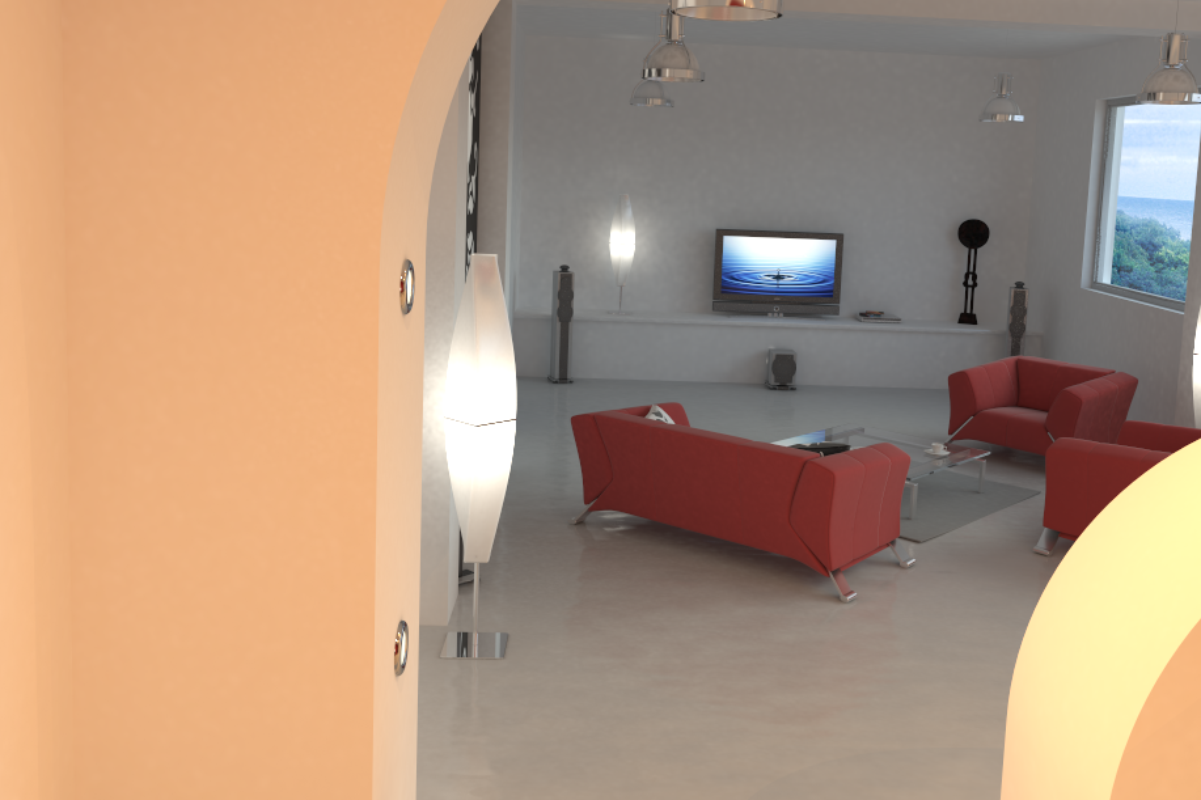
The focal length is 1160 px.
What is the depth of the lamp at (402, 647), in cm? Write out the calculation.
Opposite edges: (402, 620), (399, 675)
Physical size ≈ 10.6 cm
Apparent size = √((402 - 399)² + (675 - 620)²) = 55 px
Depth = focal length · physical size / apparent size = 1160 · 10.6 / 55 = 223.6 cm
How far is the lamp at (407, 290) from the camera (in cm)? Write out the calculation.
Opposite edges: (407, 259), (406, 315)
Physical size ≈ 10.4 cm
Apparent size = √((407 - 406)² + (315 - 259)²) = 56 px
Depth = focal length · physical size / apparent size = 1160 · 10.4 / 56 = 215.4 cm
